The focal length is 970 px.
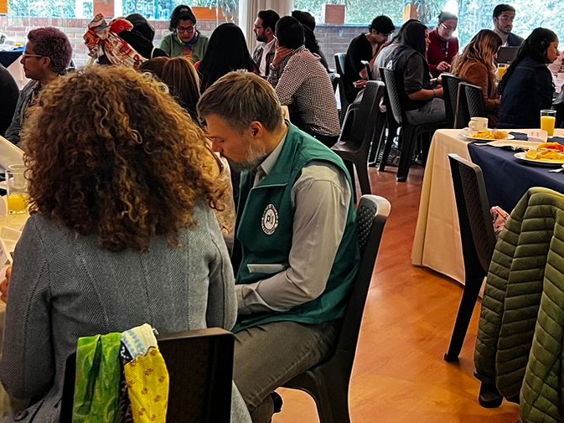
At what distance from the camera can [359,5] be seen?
1094 centimetres

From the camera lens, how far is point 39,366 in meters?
1.90

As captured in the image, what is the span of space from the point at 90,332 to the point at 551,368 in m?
1.57

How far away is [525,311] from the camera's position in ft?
9.89

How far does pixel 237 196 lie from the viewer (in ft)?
10.5

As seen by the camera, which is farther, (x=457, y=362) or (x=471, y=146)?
(x=471, y=146)

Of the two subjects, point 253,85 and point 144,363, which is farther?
point 253,85

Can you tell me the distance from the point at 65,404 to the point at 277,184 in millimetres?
1057

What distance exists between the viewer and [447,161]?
4.93m

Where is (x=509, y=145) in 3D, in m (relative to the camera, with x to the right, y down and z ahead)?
(1.09, -0.32, 4.62)

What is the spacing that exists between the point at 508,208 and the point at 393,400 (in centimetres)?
116

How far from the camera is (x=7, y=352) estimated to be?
189 centimetres

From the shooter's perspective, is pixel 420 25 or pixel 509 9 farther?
pixel 509 9

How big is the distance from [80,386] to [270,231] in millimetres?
1055

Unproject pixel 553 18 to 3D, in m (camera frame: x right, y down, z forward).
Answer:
(3.22, -2.30, 11.33)

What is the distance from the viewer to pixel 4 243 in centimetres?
261

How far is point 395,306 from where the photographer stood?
180 inches

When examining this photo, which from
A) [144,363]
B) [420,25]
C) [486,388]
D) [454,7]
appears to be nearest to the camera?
[144,363]

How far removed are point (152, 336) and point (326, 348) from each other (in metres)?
1.04

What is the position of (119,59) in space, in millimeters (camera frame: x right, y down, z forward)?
(-781, -728, 4581)

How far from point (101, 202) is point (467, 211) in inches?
83.7

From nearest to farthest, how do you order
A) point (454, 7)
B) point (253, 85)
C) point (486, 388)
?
point (253, 85), point (486, 388), point (454, 7)

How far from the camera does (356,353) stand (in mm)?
4026
